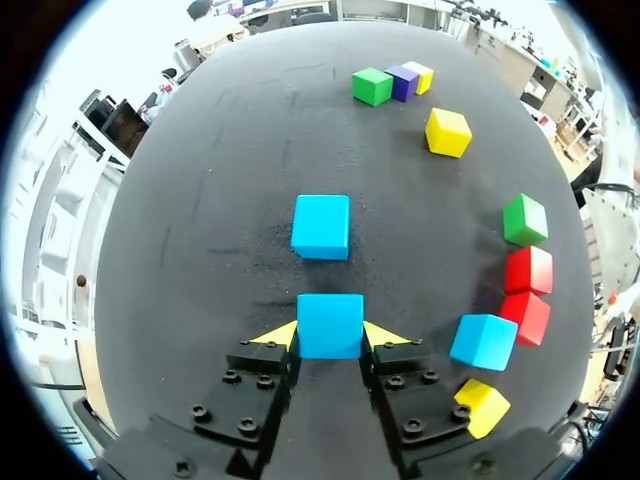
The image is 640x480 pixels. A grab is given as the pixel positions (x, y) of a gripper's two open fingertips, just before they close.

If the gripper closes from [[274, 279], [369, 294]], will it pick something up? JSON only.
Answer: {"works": false, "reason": "misses"}

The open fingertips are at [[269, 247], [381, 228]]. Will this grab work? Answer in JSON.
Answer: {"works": true}

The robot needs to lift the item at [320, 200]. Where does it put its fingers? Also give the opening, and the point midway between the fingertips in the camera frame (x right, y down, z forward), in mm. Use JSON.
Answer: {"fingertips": [[285, 234], [366, 234]], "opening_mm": 52, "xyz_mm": [-3, -7, 134]}

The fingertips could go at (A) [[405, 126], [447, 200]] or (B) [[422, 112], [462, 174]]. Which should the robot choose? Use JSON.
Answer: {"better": "B", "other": "slips"}

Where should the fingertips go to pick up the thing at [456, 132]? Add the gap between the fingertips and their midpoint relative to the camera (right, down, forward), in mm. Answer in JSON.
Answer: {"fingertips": [[417, 134], [469, 146]], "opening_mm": 54, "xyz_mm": [103, -94, 152]}

